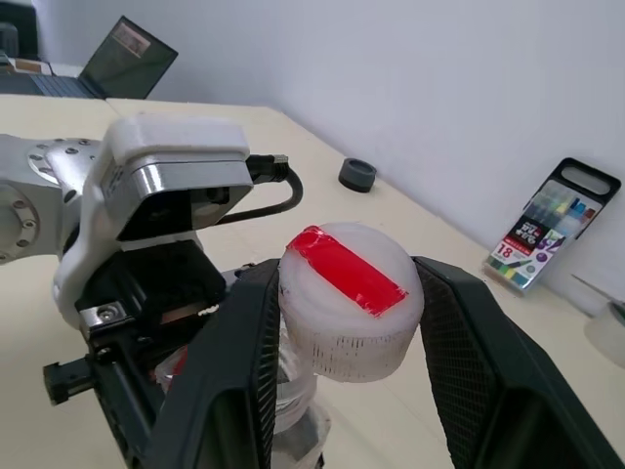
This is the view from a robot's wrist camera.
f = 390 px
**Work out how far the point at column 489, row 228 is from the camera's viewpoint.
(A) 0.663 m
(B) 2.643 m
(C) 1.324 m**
(A) 0.663 m

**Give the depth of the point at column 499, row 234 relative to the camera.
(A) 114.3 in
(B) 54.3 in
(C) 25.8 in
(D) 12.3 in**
(C) 25.8 in

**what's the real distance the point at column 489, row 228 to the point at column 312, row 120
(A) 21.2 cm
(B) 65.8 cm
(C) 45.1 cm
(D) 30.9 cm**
(C) 45.1 cm

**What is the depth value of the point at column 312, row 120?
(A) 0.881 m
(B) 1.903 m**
(A) 0.881 m

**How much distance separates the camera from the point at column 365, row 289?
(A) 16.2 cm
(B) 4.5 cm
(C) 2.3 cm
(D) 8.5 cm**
(D) 8.5 cm

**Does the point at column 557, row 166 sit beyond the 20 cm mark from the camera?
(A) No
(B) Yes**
(B) Yes

